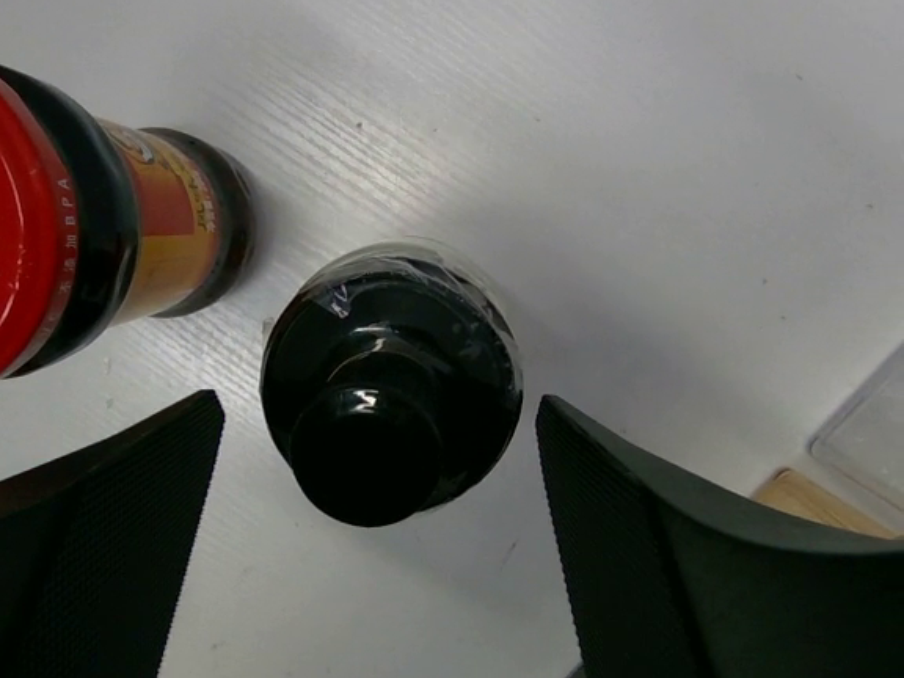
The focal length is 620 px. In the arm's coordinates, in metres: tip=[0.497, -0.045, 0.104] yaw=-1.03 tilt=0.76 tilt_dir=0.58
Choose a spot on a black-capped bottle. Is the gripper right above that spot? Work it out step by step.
Black-capped bottle: pixel (388, 405)
Spot straight below the gripper: (374, 403)
Offset right in the picture ≈ 0.006 m
Offset up in the picture ≈ 0.010 m
Picture right, in the arm's axes = (cos(yaw), sin(yaw)) = (cos(-1.03), sin(-1.03)) = (0.515, -0.857)
Picture up, in the arm's axes = (-sin(yaw), cos(yaw)) = (0.857, 0.515)
Move = offset right · picture right + offset up · picture up = 0.006 · (0.515, -0.857) + 0.010 · (0.857, 0.515) = (0.012, 0.000) m
Goal = tip + move = (0.497, -0.045) + (0.012, 0.000) = (0.509, -0.045) m
Length of the move = √(0.012² + 0.000²) = 0.012 m
Lined up (within 0.02 m)? 0.012 < 0.02, so yes
